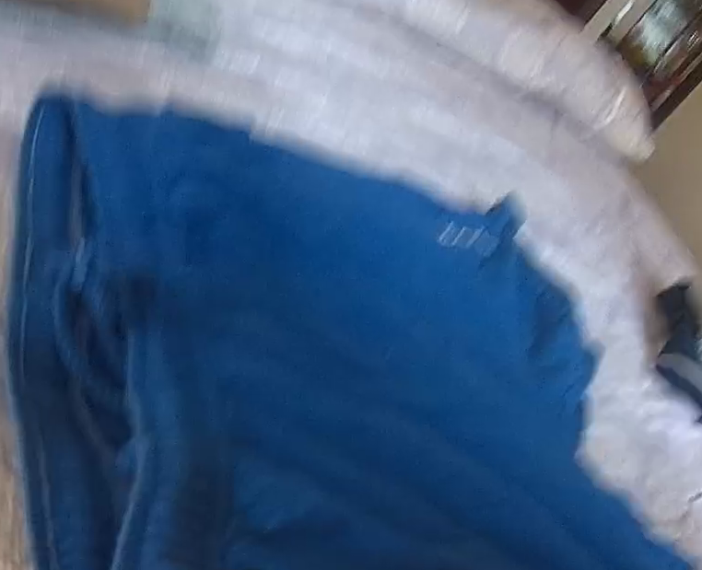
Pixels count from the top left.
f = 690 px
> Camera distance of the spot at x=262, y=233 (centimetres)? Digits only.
34.2
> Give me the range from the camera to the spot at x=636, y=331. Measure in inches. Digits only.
26.3
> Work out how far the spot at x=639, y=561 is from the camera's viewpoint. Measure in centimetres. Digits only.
33.3
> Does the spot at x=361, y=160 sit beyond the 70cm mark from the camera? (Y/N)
N
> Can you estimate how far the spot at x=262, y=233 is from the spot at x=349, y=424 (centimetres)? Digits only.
11.4
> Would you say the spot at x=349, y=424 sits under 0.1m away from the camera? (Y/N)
N
